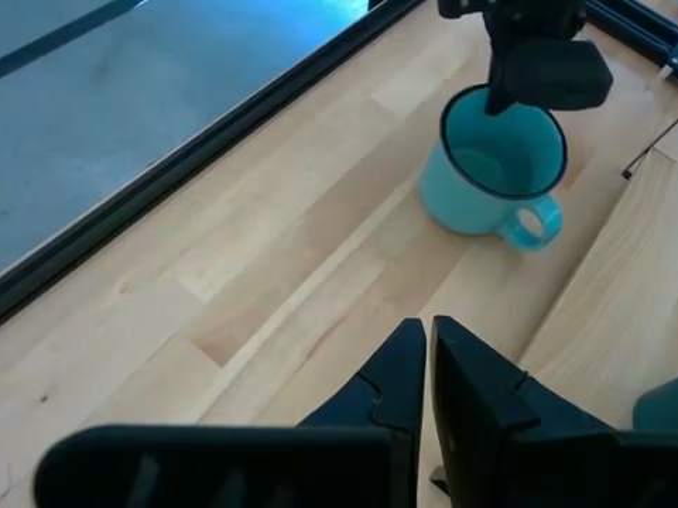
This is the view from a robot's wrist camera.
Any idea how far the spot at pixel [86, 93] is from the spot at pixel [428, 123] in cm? 143.3cm
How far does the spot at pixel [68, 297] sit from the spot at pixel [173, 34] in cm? 160.8cm
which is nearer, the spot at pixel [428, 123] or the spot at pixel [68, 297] the spot at pixel [68, 297]
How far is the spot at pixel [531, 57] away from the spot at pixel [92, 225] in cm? 36.3cm
